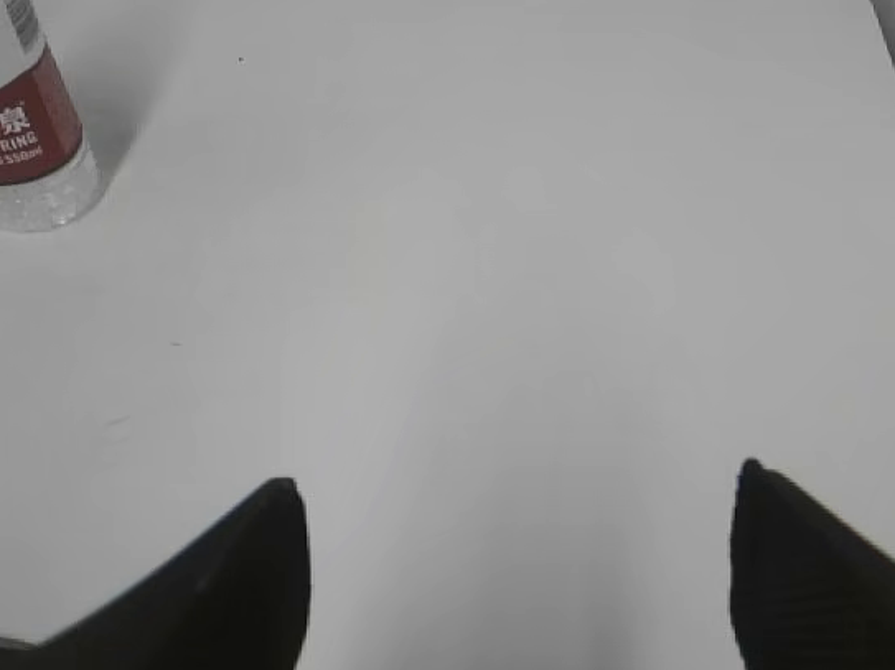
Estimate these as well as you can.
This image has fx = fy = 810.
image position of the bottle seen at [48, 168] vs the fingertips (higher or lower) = higher
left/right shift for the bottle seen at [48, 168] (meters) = 0.22 left
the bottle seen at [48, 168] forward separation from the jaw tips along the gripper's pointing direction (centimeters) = 31
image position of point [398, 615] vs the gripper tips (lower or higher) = lower
